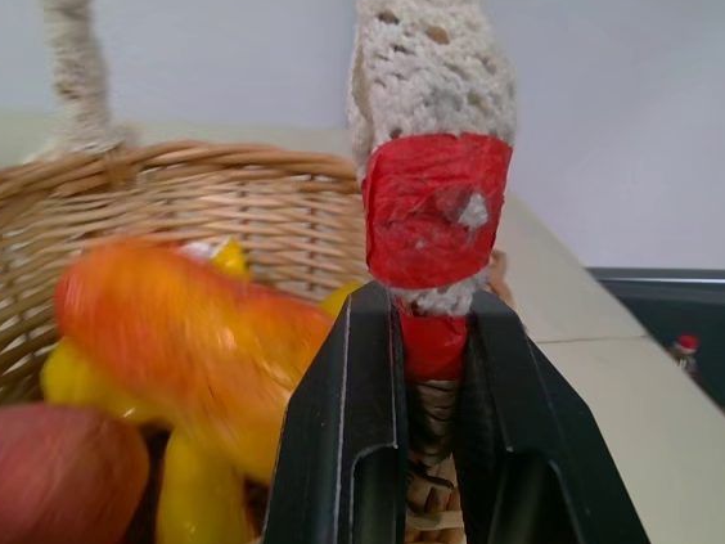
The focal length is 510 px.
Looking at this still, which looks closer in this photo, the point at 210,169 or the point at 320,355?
the point at 320,355

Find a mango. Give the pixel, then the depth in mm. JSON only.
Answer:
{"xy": [180, 340], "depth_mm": 149}

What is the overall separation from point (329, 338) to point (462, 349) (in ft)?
0.06

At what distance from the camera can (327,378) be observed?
63 millimetres

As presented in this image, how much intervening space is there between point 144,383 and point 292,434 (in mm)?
108

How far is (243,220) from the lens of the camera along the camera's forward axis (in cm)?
24.4

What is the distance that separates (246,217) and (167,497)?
5.21 inches

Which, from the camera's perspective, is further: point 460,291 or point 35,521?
point 35,521

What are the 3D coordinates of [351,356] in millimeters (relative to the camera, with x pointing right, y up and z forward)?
(-1, -11, 65)

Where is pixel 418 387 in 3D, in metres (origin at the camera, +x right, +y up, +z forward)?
(0.008, -0.016, 0.071)

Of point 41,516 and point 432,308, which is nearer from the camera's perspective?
point 432,308

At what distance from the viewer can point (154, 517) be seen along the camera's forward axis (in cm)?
15.3

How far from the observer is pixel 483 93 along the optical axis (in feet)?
0.21

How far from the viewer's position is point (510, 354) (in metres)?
0.07

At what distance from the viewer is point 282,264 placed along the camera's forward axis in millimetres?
250

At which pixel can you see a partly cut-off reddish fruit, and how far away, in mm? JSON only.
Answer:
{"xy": [39, 486], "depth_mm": 126}

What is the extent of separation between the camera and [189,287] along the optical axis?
0.16 m

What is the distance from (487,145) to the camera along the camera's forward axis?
6.3 centimetres

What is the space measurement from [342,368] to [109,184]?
194 millimetres
